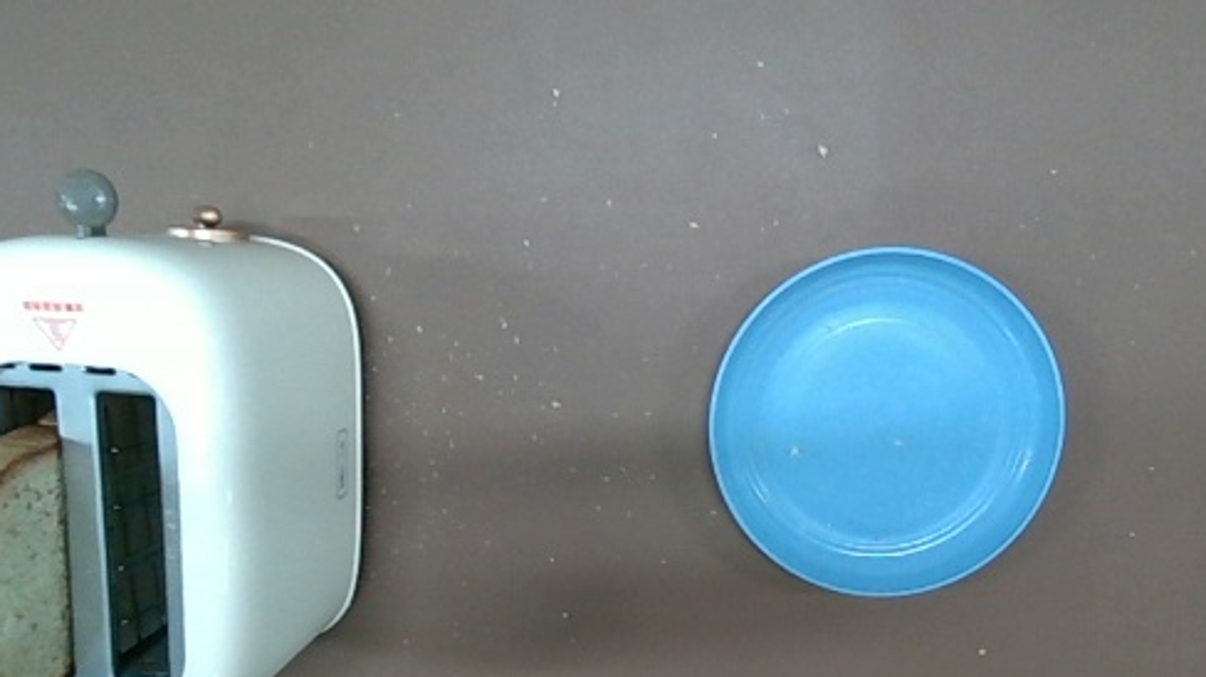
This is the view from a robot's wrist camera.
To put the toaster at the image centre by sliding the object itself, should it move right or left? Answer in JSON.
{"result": "right"}
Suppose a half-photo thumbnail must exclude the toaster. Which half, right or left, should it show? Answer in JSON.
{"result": "right"}
